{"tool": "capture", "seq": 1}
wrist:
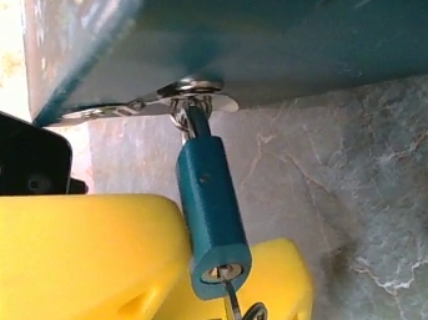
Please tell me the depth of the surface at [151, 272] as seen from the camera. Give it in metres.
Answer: 0.083
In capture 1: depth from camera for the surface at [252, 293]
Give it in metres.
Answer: 0.125
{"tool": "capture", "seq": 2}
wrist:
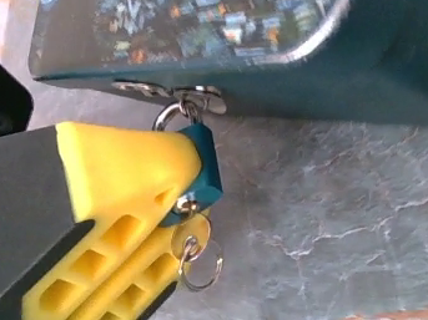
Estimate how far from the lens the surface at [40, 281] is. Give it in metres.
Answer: 0.122
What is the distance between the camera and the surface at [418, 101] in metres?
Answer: 0.109
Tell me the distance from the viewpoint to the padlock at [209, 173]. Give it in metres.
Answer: 0.146
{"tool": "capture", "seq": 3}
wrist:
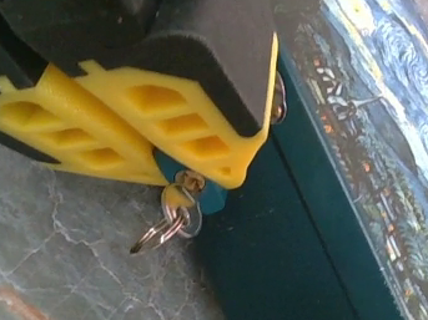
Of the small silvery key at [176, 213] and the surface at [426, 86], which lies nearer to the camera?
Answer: small silvery key at [176, 213]
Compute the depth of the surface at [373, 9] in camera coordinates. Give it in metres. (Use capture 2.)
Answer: 0.080
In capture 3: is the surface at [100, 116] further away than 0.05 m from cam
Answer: Yes.
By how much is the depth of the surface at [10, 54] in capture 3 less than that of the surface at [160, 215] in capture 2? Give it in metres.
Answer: 0.055
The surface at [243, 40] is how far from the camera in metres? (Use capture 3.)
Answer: 0.091
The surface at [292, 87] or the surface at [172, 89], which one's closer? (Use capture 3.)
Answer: surface at [172, 89]
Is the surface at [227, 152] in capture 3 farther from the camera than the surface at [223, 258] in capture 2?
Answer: No.
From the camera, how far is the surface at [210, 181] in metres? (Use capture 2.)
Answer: 0.144
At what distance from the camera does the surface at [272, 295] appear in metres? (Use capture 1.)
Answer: 0.123
